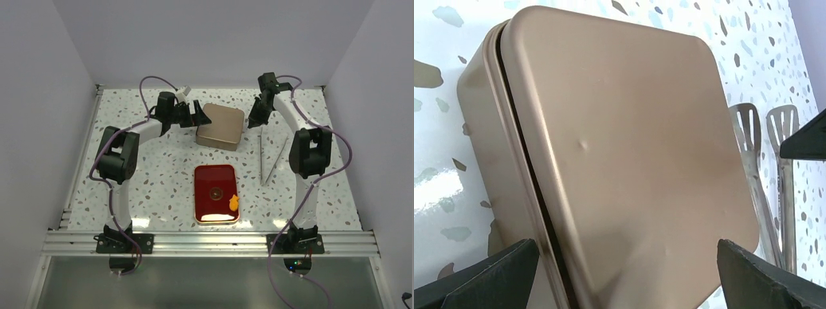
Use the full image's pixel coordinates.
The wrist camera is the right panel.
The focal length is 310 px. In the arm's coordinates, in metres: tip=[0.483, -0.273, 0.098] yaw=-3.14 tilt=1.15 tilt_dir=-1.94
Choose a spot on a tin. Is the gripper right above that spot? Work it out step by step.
Tin: pixel (622, 159)
Where the gripper would land: (615, 245)
Gap right in the picture ≈ 0.004 m
Gap up in the picture ≈ 0.045 m
Picture right, in the arm's axes = (cos(yaw), sin(yaw)) = (cos(-3.14), sin(-3.14)) = (-1.000, -0.002)
Picture up, in the arm's axes = (-sin(yaw), cos(yaw)) = (0.002, -1.000)
Move = gap right × picture right + gap up × picture up = 0.004 × (-1.000, -0.002) + 0.045 × (0.002, -1.000) = (-0.004, -0.045) m
Target = tip + move = (0.483, -0.273) + (-0.004, -0.045) = (0.479, -0.318) m
Length of the move = √((-0.004)² + (-0.045)²) = 0.045 m
Lined up (within 0.02 m)? 0.045 ≥ 0.02, so no
